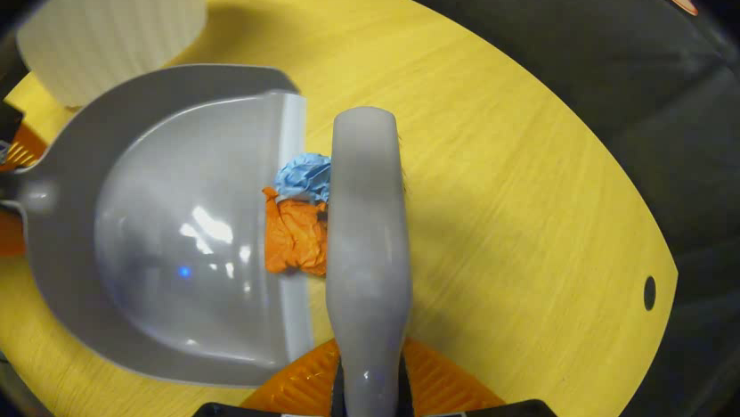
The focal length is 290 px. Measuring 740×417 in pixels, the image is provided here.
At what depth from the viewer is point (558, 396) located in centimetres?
14.4

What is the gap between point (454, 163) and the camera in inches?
7.32

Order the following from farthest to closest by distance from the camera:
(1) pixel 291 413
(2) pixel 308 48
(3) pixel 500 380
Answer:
(2) pixel 308 48, (3) pixel 500 380, (1) pixel 291 413

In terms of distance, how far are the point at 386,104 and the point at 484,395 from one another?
0.193 meters

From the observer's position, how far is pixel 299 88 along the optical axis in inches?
7.20

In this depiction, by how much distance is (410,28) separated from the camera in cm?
24.4

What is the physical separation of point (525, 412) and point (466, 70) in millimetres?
276

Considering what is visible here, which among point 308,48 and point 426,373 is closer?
point 426,373

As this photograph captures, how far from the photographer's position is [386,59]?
0.694 feet

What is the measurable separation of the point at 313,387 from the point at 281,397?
1.3cm

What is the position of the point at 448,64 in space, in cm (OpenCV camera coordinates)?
(7.0, -14.8, 22.8)

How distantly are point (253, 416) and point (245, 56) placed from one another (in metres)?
0.248

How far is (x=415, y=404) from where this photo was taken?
0.244 ft

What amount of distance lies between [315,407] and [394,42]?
29.0cm

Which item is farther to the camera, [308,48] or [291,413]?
[308,48]

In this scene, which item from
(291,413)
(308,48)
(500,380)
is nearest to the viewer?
(291,413)

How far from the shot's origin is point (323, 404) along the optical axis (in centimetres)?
7.5

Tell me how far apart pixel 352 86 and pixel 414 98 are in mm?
45

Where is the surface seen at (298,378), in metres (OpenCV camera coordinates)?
(-0.027, 0.071, 0.090)

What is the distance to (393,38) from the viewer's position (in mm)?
227

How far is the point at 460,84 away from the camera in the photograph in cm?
22.0

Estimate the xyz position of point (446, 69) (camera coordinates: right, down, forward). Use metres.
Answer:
(0.066, -0.138, 0.224)
